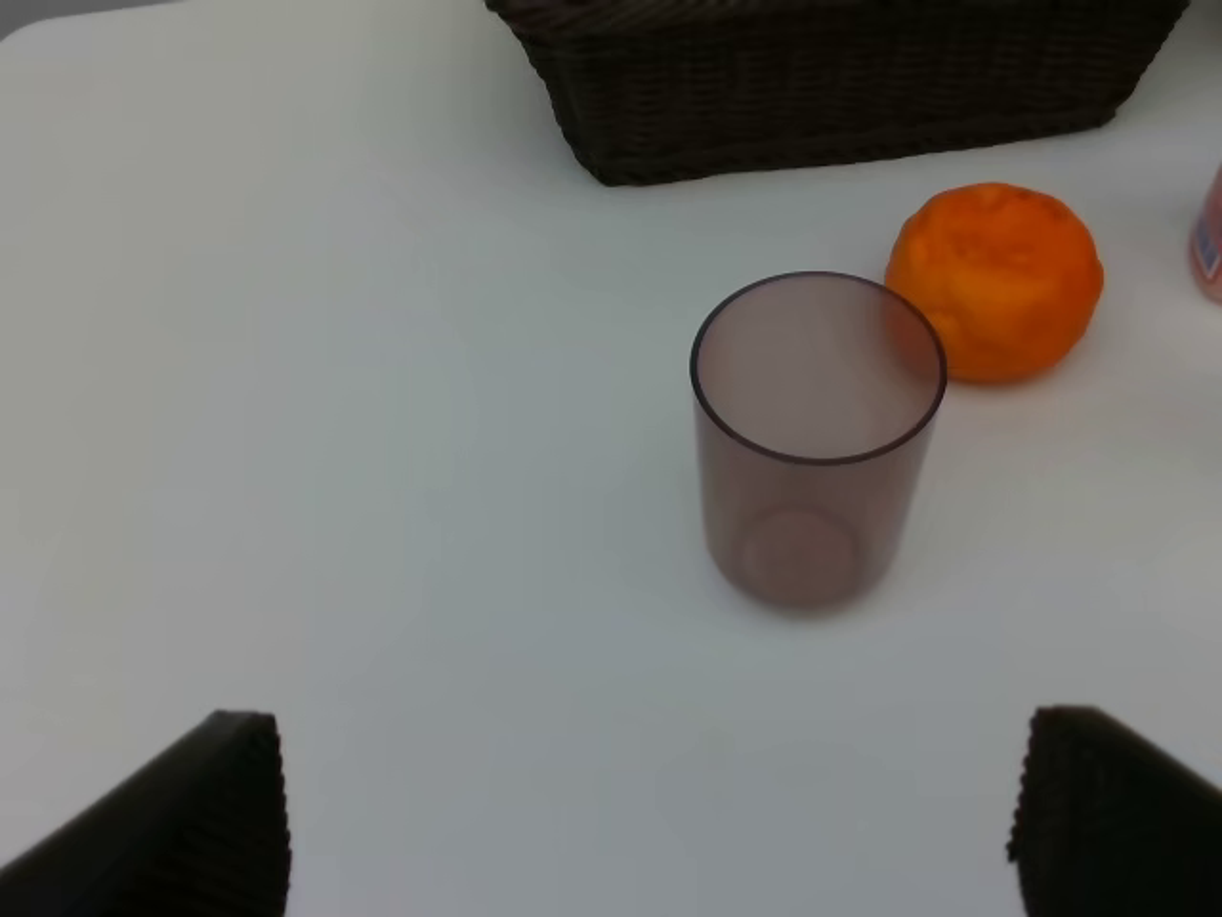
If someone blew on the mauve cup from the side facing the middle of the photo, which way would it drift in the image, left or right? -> right
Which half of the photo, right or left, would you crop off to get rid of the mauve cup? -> right
